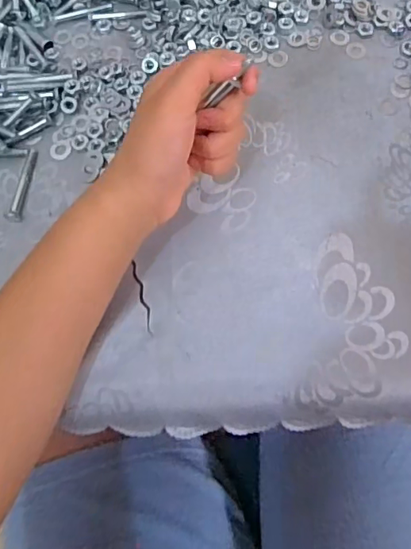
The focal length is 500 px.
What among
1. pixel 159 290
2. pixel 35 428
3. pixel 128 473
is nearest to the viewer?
pixel 35 428

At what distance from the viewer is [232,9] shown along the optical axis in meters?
0.377

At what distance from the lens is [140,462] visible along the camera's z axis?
51.3 centimetres

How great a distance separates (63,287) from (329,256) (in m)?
0.167

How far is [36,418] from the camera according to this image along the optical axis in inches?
12.01

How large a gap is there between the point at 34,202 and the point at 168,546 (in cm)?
30.4

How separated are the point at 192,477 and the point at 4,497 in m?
0.250

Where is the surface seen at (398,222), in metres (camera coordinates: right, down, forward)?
(0.131, -0.038, 0.336)

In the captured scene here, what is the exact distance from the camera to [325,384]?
1.069 feet

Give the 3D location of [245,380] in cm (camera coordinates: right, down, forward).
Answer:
(2.5, 5.5, 32.9)

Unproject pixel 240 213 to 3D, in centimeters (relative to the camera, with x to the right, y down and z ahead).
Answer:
(2.5, -4.6, 34.9)

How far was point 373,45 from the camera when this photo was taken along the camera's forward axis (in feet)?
1.202

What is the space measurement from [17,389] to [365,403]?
19.4 cm

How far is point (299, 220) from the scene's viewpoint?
343 mm

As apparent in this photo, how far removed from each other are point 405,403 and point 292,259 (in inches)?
4.03

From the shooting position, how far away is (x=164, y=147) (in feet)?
0.848

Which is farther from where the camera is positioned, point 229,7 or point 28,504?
point 28,504

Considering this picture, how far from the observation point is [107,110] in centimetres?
37.3

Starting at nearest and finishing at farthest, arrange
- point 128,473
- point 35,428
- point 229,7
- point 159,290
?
point 35,428 < point 159,290 < point 229,7 < point 128,473

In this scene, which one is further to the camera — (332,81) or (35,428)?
(332,81)

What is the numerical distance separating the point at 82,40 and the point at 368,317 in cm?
31.5

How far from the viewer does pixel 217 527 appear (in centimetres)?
52.1

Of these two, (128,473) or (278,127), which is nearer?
(278,127)
